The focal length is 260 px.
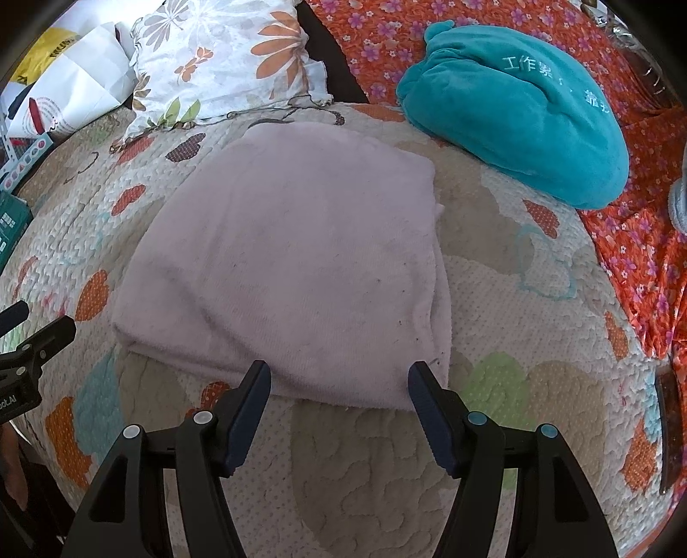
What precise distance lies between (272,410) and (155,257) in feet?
0.396

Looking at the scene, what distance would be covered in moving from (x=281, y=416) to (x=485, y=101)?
14.18 inches

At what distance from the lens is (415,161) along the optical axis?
0.738 ft

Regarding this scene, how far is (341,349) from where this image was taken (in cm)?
12.7

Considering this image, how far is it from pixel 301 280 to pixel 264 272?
0.021m

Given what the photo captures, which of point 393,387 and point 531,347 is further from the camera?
point 531,347

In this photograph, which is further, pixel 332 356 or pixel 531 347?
pixel 531 347

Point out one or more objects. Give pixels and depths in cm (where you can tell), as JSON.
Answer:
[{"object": "quilt", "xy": [493, 300], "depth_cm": 18.2}, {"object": "orange floral blanket", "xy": [635, 249]}, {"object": "pale pink cloth", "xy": [292, 257], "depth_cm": 14.8}]

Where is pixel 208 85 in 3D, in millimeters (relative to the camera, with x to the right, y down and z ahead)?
(-220, -349, 295)

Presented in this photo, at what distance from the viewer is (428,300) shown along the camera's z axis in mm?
142

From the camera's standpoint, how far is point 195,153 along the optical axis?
29.7 centimetres

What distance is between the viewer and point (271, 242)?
5.95 inches

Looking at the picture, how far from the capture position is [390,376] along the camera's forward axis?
0.122m

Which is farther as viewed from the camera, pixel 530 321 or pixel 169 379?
pixel 530 321

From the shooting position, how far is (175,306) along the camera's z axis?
0.133 m

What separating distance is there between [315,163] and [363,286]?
0.405ft

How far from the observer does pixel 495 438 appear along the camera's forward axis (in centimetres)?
6.1

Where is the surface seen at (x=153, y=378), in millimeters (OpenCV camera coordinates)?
(-125, 57, 138)
